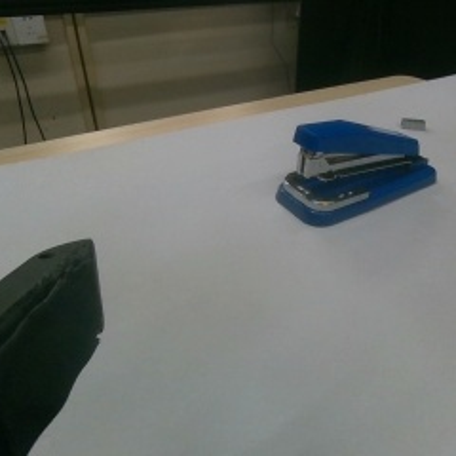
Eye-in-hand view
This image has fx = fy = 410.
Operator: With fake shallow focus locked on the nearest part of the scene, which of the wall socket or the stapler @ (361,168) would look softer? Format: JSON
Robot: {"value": "the wall socket"}
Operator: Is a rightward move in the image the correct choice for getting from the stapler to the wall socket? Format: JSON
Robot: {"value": "no"}
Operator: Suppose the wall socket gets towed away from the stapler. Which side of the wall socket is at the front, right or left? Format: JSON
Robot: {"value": "left"}
